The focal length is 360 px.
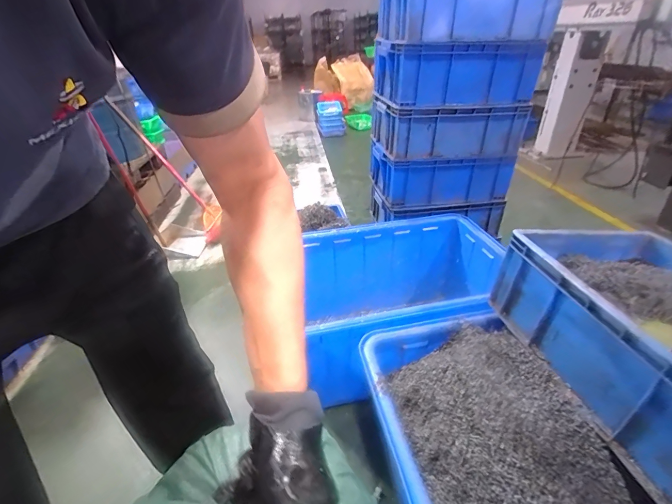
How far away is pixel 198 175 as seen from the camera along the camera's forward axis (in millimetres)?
2538

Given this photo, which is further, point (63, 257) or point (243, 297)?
point (63, 257)

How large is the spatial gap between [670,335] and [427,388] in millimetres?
350

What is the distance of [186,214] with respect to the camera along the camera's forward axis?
2.110 metres

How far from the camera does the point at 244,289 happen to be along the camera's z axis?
0.352 m

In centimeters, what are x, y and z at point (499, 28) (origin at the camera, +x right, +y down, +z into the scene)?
(45.2, -61.9, 98.3)

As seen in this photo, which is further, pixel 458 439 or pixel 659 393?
pixel 458 439

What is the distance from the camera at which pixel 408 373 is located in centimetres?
69.1

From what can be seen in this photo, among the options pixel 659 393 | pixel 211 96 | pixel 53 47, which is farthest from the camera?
pixel 659 393

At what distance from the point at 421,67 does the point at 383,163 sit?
0.347 meters

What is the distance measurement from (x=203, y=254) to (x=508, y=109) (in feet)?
4.548

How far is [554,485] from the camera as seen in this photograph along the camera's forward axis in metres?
0.481

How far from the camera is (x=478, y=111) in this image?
1.165 m

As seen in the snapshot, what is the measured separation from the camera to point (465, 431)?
1.785 ft

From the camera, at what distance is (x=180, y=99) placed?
257 mm

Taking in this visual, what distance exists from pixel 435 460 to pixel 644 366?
12.24 inches

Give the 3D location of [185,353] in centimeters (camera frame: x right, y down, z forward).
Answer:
(-25.2, 16.9, 59.2)

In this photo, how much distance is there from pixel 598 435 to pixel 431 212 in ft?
2.873

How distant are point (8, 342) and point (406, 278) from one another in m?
1.017

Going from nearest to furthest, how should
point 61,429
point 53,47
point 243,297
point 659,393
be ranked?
point 53,47, point 243,297, point 659,393, point 61,429

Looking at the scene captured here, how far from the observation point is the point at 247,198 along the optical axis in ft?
1.124

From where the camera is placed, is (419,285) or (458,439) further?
(419,285)

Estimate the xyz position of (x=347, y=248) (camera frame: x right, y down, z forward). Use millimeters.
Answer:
(38, -12, 1231)
